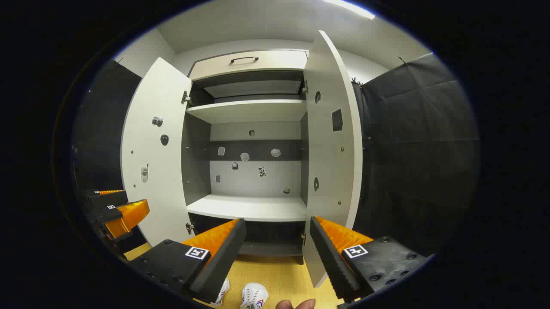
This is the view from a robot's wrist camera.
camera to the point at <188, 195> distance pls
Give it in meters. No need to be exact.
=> 0.49 meters
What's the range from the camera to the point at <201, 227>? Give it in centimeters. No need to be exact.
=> 52 centimeters
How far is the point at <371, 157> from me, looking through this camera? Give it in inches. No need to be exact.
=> 36 inches
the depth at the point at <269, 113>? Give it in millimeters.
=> 590 millimeters
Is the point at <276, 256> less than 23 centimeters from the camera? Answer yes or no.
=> no
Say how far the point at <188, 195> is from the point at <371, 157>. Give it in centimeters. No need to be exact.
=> 124 centimeters
